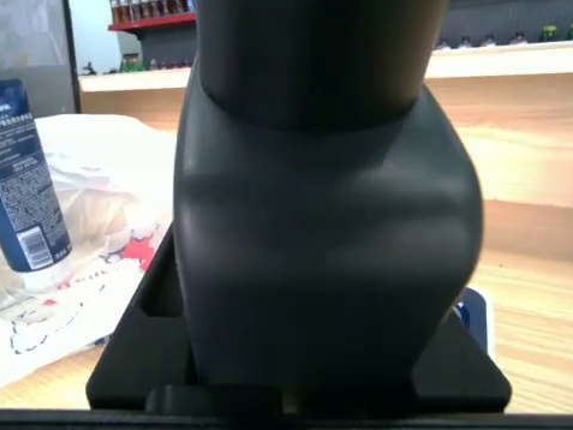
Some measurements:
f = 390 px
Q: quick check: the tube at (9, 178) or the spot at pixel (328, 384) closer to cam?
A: The spot at pixel (328, 384)
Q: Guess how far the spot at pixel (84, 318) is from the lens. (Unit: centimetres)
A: ~26.7 centimetres
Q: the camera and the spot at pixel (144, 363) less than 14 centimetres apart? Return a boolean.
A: True
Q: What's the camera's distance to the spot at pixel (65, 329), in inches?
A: ~10.3 inches
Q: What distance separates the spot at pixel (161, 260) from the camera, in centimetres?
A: ~9.4 centimetres
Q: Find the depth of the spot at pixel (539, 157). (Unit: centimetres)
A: ~45.0 centimetres
